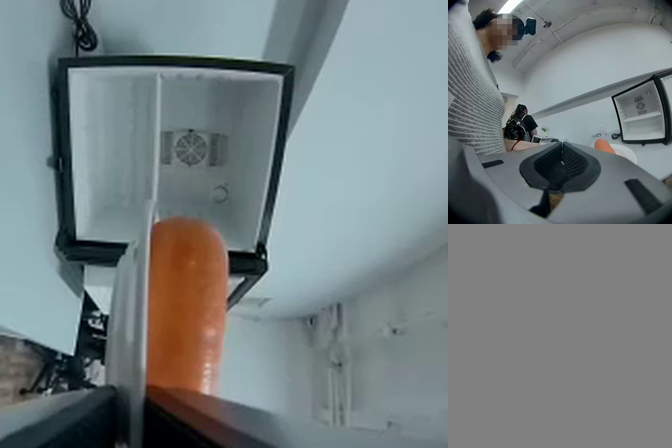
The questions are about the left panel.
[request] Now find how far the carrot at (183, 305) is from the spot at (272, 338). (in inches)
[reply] 151.9 inches
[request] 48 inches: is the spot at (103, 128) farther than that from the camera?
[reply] No
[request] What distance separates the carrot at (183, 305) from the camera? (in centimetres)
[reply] 12.6 centimetres
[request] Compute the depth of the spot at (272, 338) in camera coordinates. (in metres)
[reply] 3.698 metres
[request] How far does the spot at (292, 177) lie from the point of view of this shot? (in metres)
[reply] 1.537 metres
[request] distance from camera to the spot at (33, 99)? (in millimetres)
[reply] 469 millimetres
